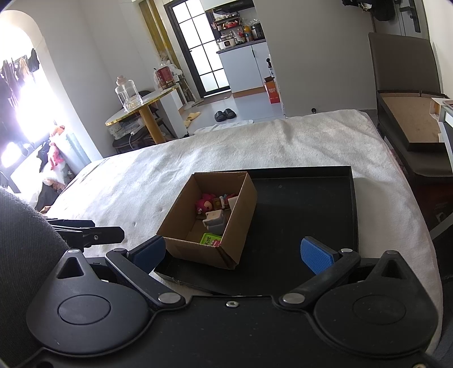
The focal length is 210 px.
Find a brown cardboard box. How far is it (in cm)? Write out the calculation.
Pixel: (181, 229)
Opposite edges: (173, 203), (249, 226)
Size in pixels = √((249 − 173)² + (226 − 203)²) = 79 px
Actual size ≈ 17.7 cm
Depth = focal length × actual size / size in pixels = 210 × 17.7 / 79 = 47.1 cm
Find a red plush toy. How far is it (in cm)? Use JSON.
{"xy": [205, 205], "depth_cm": 51.7}
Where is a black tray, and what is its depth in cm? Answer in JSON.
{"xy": [301, 202], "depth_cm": 48.0}
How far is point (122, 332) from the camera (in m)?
0.038
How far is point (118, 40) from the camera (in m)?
1.496
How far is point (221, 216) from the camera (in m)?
0.460
